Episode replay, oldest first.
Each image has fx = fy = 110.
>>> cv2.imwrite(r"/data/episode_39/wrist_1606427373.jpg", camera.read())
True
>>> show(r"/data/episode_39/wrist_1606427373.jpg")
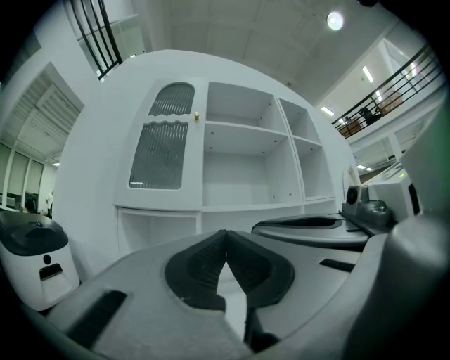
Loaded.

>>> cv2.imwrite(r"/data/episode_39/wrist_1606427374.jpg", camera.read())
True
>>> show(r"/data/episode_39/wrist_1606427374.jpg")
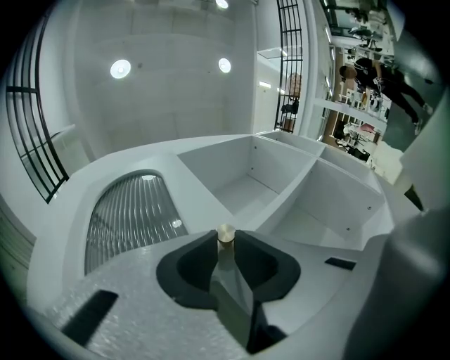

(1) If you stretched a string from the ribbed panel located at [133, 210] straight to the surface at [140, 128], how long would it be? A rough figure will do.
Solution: About 162 inches, straight-line.
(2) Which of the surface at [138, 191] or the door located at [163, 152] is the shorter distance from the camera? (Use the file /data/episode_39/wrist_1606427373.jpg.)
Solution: Closer: the surface at [138, 191]
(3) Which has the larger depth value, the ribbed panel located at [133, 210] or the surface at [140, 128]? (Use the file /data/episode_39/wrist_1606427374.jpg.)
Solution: The surface at [140, 128], it's more distant.
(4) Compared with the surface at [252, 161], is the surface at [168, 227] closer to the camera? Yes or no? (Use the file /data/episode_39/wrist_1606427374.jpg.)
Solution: Yes
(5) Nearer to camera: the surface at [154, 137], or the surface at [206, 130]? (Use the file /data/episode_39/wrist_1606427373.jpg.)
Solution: The surface at [154, 137].
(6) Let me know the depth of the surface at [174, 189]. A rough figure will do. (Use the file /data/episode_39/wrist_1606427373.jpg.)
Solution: I'd estimate 12 inches.
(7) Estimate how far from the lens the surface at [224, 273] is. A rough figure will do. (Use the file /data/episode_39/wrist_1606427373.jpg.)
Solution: About 19 inches.
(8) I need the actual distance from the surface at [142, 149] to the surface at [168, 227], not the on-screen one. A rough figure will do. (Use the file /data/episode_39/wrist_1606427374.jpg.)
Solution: That's roughly 61 inches.
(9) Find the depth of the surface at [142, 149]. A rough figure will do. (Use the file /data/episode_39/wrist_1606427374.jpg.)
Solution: About 47 inches from the camera.
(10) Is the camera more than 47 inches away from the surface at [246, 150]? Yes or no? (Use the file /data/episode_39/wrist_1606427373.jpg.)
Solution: No
